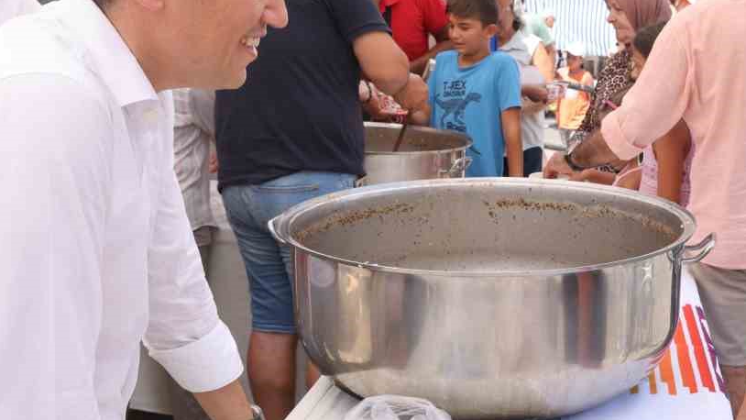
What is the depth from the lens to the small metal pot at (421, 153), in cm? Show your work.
Edges: (365, 153), (469, 158)
Actual span across the view ≈ 32.4 cm
Span in the image = sqrt((469 - 365)^2 + (158 - 153)^2) = 104 px
Focal length ≈ 1020 px
Distance from the camera = focal length * actual span / span in the image = 1020 * 32.4 / 104 = 317.8 cm
